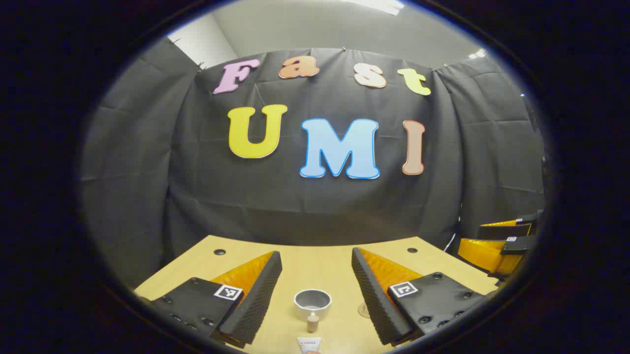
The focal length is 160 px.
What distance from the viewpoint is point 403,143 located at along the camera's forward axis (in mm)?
694

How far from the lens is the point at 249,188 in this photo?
28.45 inches

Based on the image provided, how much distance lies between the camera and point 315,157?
0.707 meters

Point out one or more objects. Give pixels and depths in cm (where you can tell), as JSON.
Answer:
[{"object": "square tags", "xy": [229, 293]}, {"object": "toothpaste", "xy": [308, 343]}, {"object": "cup", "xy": [312, 303]}, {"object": "worktop", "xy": [325, 260], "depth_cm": 61.2}]

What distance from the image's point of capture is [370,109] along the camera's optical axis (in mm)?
678

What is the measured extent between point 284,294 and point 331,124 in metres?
0.794

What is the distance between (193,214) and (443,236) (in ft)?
5.087

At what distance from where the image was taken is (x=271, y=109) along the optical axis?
0.675 m

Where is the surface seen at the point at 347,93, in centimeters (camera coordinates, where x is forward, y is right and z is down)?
(66.7, 16.5, -50.6)

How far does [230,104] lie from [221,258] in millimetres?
860

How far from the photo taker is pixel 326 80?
65.3cm

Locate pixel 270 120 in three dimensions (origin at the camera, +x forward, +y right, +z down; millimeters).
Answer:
(683, -214, -337)

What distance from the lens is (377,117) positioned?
686mm

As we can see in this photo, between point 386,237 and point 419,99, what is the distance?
0.907 m

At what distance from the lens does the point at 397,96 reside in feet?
2.152
